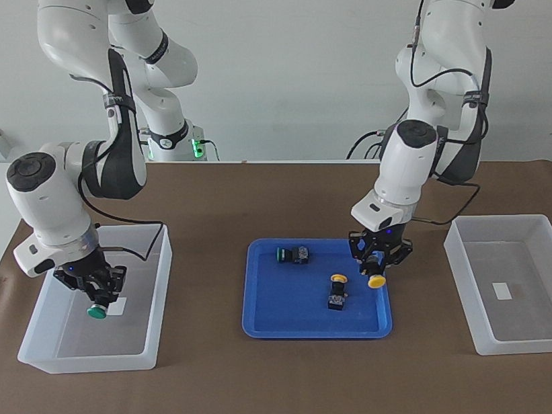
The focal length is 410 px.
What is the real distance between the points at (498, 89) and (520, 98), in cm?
12.1
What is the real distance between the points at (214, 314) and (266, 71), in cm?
113.9
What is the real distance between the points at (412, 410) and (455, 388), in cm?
10.6
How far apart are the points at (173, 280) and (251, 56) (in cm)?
104.5
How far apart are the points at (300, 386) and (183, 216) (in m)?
0.547
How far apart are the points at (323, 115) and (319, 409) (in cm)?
139.2
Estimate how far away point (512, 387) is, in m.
0.865
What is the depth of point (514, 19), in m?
1.558
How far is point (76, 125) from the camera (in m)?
1.858
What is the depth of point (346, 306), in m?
0.961
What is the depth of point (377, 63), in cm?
167.9
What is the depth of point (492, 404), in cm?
84.1
